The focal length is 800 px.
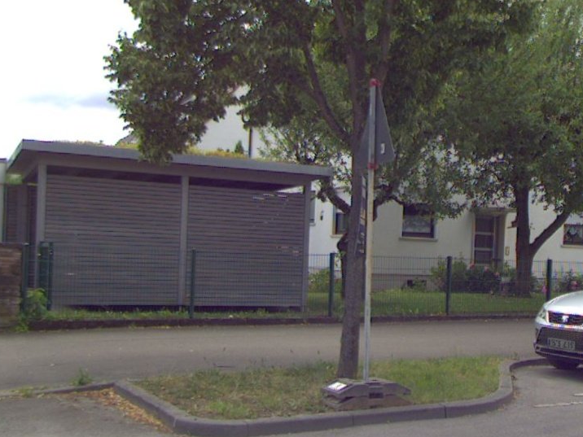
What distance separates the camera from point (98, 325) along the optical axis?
1184 cm

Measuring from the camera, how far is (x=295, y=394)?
25.1ft

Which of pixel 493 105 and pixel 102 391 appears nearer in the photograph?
pixel 102 391

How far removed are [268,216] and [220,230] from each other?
0.95 meters

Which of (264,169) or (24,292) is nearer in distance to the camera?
(24,292)

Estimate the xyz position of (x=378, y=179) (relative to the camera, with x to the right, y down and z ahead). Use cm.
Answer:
(174, -73, 1587)

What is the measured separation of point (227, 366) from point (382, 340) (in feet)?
10.9

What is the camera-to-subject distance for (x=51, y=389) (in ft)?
27.3

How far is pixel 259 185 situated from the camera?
15.1 metres

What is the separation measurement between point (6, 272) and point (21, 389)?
393 centimetres

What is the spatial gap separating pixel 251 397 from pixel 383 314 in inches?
288

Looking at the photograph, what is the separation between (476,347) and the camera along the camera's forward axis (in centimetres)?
1119

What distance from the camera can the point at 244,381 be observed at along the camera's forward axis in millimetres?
8237

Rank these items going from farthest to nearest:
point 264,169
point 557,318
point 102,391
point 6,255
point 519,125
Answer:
point 519,125 > point 264,169 > point 6,255 > point 557,318 > point 102,391

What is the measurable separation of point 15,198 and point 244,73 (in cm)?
949

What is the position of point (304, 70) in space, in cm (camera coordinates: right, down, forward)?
(16, -156, 888)

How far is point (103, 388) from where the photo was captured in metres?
8.33

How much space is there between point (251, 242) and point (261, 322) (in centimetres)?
241

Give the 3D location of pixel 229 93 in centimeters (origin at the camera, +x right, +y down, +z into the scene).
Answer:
(-75, -147, 1004)

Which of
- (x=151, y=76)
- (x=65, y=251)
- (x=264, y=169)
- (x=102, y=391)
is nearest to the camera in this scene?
(x=102, y=391)

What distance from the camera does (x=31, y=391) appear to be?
8072 mm

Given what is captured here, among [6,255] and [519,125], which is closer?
[6,255]

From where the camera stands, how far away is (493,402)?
7883 mm
